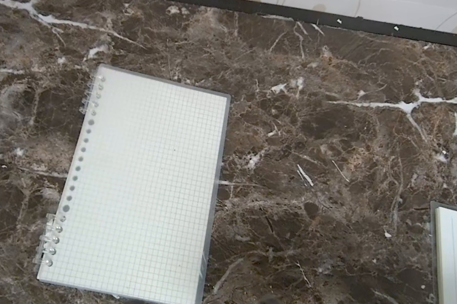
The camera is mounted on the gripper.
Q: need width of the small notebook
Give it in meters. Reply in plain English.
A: I'd say 0.151 meters.
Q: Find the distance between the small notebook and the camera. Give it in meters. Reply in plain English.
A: 0.336 meters from the camera.
